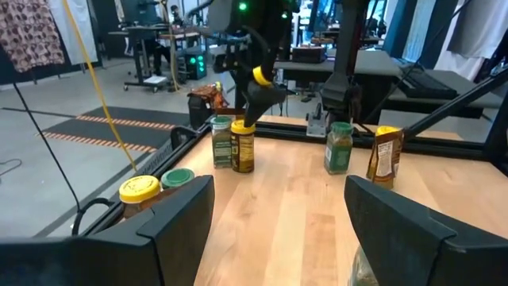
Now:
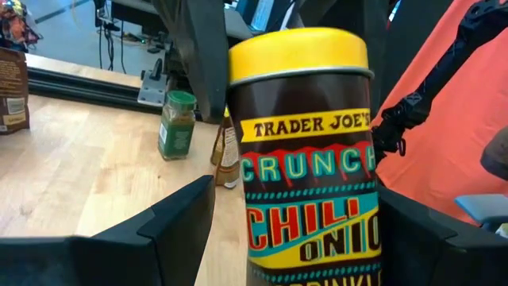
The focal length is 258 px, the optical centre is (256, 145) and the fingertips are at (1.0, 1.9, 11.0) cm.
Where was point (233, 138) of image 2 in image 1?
[386, 152]
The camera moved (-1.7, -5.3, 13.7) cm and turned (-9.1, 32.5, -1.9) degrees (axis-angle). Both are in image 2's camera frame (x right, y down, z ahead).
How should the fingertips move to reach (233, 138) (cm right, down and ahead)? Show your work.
In image 1: (386, 152)
Lens distortion: small
With the camera's turn undone = (386, 152) rotated by (9.1, -32.5, 1.9) degrees = (230, 113)
Parallax in y = 113 - 138 = -25 px
Pixels from centre = 113 - 145 = -32 px
Depth = (focal length · move down - pixels from centre · move ahead) / parallax = (258 · (-5.3) - (-32) · 13.7) / (-25) = (-1367.4 - (-438.4)) / (-25) = -929 / (-25) = 37.2 cm
Right of the camera = (x - centre x) · depth / focal length = (233 - 256) · 37.2 / 258 = -3.3 cm
Down from the camera = (y - centre y) · depth / focal length = (138 - 145) · 37.2 / 258 = -1.0 cm
From the fingertips = (right, down, depth) - fingertips = (-3.3, -1.0, 37.2) - (1.0, 1.9, 11.0) = (-4.3, -2.9, 26.2) cm
Would the fingertips close on that exact spot? no
